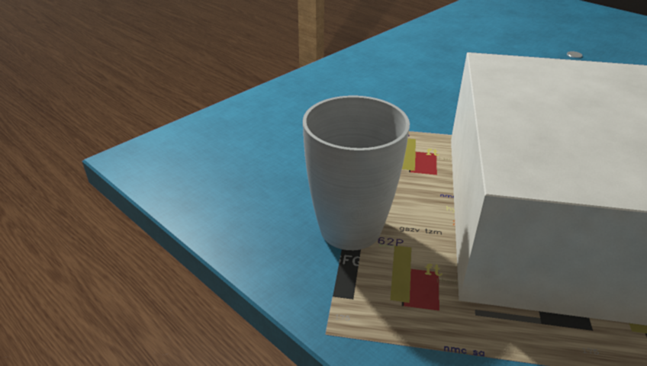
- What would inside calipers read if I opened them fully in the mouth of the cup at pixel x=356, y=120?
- 2.7 in
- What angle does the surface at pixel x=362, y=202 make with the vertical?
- 7 degrees
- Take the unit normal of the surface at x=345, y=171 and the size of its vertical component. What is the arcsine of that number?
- 3 degrees
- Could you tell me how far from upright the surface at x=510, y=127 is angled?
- 90 degrees
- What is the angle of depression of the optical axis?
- 37 degrees
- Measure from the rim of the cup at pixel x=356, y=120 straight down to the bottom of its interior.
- 3.9 in
